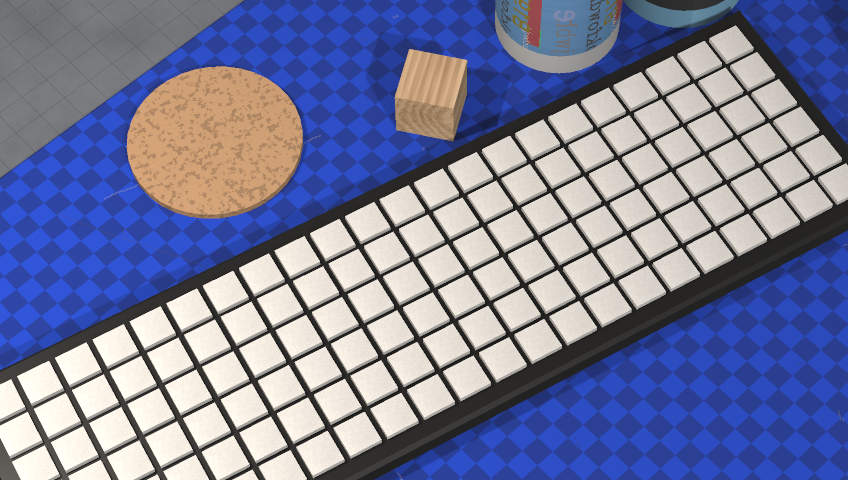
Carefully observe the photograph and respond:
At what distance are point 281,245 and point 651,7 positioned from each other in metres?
0.23

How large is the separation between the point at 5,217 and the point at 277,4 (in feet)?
0.60

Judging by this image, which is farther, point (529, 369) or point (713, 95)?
point (713, 95)

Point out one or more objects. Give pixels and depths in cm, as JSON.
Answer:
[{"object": "coaster", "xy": [215, 142], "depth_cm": 97.3}, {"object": "keyboard", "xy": [449, 284], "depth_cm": 91.6}]

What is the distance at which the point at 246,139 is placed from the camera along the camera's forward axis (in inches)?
38.32

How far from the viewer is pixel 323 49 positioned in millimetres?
1005

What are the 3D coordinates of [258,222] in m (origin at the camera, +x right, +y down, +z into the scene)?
(-0.081, -0.009, 0.954)

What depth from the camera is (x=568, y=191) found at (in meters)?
0.94

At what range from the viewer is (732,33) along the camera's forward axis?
3.234ft

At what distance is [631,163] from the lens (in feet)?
3.11

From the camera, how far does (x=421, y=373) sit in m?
0.89

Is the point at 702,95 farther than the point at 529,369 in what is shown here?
Yes

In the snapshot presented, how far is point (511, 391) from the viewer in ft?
2.92

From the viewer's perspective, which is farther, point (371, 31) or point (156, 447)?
point (371, 31)

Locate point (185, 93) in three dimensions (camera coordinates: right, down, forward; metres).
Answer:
(-0.121, -0.074, 0.988)

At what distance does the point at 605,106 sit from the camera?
3.165ft

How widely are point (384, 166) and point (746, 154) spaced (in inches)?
7.00

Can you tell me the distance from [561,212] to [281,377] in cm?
15.7
